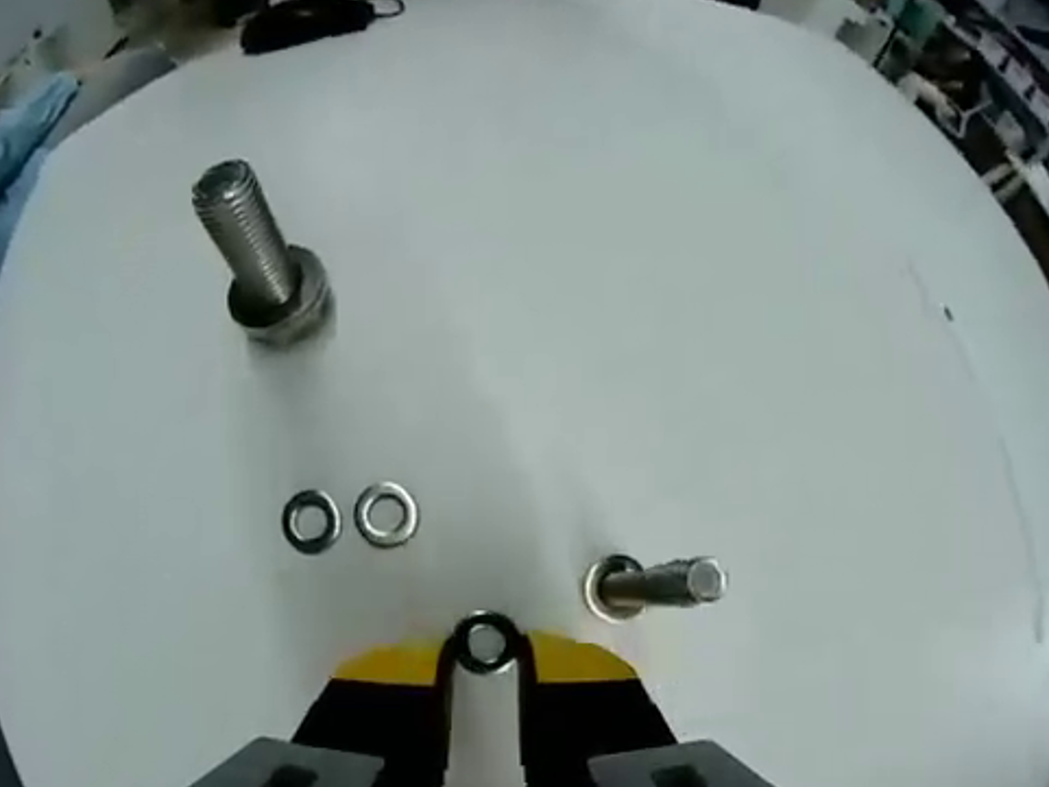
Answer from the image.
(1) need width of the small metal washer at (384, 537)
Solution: roughly 1.9 centimeters
